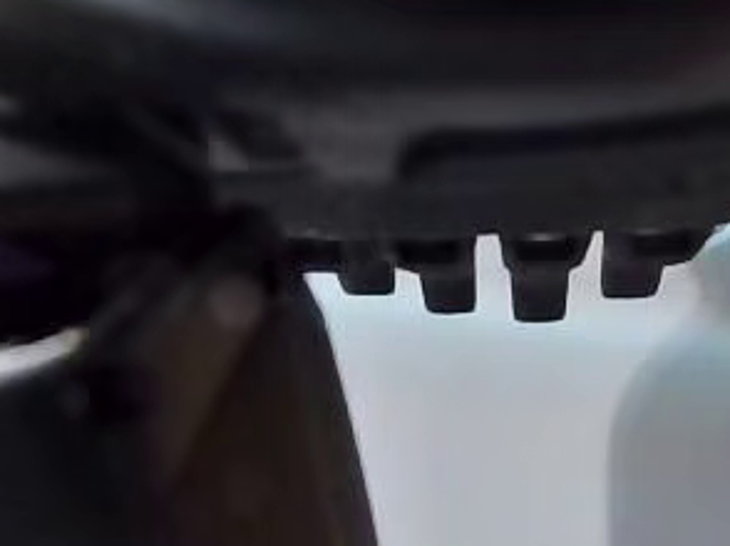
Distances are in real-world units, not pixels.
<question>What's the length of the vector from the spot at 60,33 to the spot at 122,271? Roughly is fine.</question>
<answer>~2 cm</answer>
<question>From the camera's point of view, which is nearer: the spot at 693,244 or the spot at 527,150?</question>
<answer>the spot at 527,150</answer>
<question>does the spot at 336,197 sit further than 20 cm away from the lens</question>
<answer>no</answer>
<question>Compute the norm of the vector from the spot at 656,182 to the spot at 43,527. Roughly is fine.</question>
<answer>~6 cm</answer>
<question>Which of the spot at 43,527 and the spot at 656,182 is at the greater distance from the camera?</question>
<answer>the spot at 656,182</answer>
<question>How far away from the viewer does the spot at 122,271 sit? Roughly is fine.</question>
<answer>~6 cm</answer>
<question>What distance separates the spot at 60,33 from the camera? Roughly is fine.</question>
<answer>~7 cm</answer>
